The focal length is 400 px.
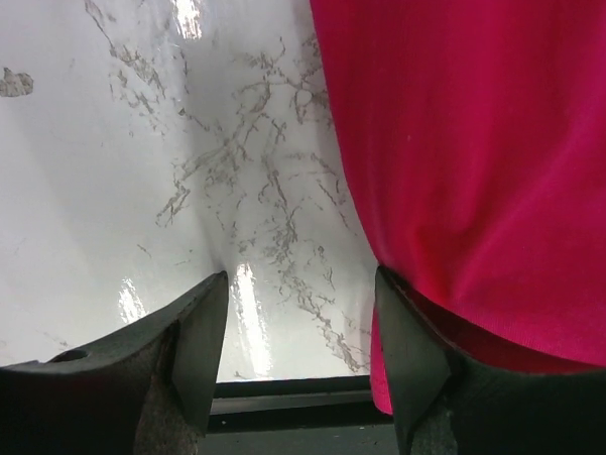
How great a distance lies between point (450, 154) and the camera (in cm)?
11.8

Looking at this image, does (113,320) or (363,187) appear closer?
(363,187)

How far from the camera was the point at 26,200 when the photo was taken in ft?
0.427

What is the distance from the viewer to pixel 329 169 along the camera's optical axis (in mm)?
127

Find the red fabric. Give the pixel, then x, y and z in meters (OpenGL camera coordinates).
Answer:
[480, 150], at (0.053, 0.023, -0.117)

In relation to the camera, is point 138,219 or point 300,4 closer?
point 300,4

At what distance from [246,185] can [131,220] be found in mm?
43

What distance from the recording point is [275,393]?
0.639 ft

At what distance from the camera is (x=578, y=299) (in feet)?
0.469

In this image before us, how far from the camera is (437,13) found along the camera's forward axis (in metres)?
0.099

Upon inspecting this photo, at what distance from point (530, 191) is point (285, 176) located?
0.077 m

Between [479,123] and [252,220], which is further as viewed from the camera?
[252,220]

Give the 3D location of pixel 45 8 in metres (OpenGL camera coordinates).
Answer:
(-0.066, 0.056, -0.100)

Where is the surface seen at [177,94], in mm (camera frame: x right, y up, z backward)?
(-36, 38, -113)

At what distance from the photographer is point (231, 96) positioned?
0.113m

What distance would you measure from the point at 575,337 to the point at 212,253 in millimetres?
143

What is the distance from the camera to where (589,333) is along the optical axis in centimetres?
15.1

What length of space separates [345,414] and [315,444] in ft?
0.092
